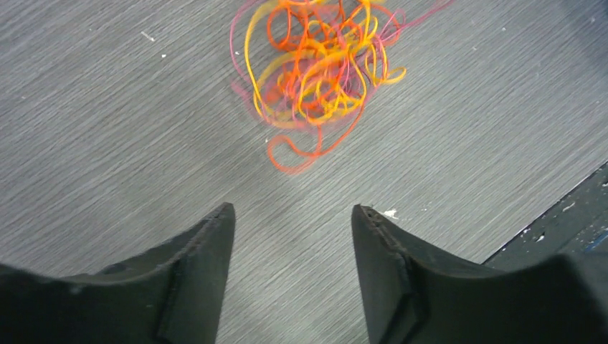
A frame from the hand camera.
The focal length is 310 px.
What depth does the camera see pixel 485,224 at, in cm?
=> around 29.6cm
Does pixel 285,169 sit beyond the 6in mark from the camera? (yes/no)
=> yes
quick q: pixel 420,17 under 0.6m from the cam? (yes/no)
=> yes
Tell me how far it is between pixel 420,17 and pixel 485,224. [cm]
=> around 20.1cm
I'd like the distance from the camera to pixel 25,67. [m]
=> around 0.224m
